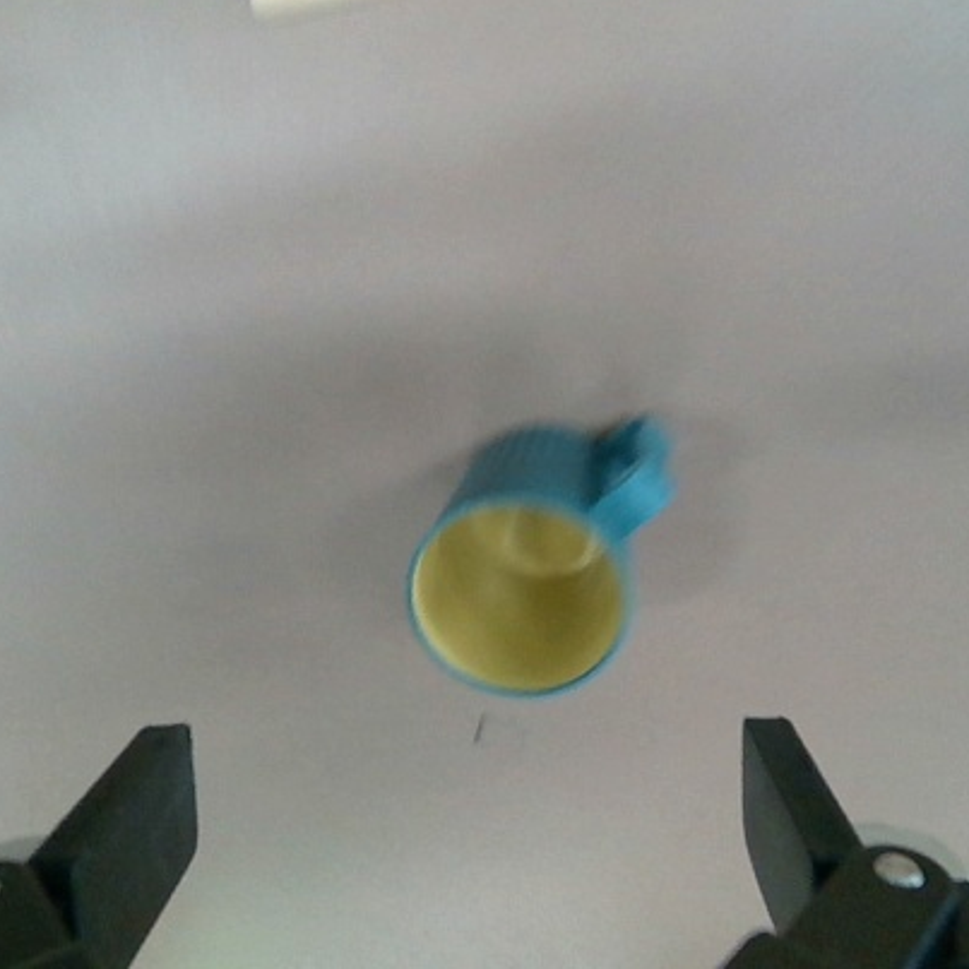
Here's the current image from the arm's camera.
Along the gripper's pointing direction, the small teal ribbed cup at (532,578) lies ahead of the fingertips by 23.4 cm.
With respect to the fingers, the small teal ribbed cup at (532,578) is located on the right.
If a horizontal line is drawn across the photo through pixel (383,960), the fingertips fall above it.
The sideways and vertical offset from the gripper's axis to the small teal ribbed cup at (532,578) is 1.4 cm to the right and 4.6 cm down.
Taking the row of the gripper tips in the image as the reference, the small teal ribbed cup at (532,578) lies above it.
